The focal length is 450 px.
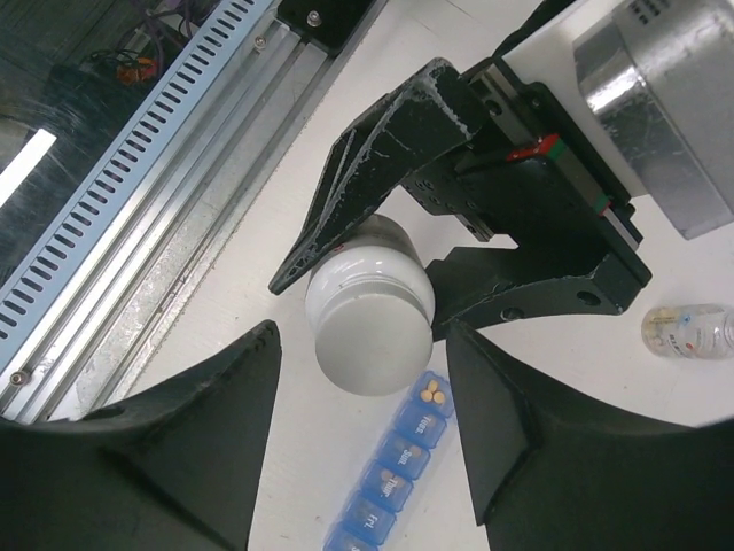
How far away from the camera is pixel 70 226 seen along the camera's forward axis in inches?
14.40

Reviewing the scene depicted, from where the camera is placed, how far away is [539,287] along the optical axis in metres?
0.157

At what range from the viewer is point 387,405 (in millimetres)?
391

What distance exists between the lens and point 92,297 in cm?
36.2

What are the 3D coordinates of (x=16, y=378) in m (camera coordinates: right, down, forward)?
(-0.274, 0.077, 0.343)

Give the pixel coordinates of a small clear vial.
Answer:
(688,333)

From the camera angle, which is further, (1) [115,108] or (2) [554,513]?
(1) [115,108]

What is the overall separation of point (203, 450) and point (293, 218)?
0.334 metres

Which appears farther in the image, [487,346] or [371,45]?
[371,45]

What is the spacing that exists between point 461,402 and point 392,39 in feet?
1.360

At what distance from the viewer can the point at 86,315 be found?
0.359 meters

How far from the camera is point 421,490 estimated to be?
0.387 meters

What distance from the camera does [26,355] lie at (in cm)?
34.8

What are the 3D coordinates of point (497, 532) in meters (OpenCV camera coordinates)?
(0.027, 0.054, 0.094)

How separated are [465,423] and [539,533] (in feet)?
0.153

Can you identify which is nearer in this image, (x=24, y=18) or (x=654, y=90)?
(x=654, y=90)

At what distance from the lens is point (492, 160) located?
0.499 feet

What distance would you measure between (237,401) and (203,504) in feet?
0.078
